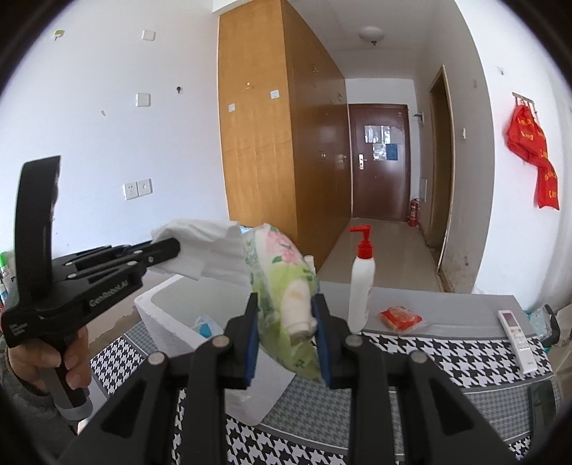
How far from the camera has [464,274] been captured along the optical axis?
1.174m

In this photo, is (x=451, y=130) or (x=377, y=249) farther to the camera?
(x=377, y=249)

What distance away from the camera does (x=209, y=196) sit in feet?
4.928

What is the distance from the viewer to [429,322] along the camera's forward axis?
36.0cm

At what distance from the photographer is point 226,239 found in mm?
193

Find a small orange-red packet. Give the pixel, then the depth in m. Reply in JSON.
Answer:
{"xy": [400, 318], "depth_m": 0.364}

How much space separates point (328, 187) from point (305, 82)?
1.101 m

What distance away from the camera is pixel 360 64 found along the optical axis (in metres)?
2.268

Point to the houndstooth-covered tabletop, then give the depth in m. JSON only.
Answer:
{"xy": [446, 353], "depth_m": 0.276}

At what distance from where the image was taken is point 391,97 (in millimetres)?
2735

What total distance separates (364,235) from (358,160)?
3553mm

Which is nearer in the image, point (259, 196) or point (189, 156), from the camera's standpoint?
point (189, 156)

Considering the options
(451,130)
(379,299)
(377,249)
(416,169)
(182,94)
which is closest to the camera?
(379,299)

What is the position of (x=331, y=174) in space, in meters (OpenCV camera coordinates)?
(0.505, -0.767, 2.319)

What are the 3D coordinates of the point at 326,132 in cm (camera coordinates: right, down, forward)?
(40.9, -112.7, 201.1)

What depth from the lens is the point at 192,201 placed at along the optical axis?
1.358 meters

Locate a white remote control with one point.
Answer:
[516, 339]

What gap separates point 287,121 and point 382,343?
4.429 feet

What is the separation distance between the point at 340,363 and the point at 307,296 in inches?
1.61

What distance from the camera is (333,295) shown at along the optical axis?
1.641 feet

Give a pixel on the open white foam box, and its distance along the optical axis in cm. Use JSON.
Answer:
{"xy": [167, 322], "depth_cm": 19.9}
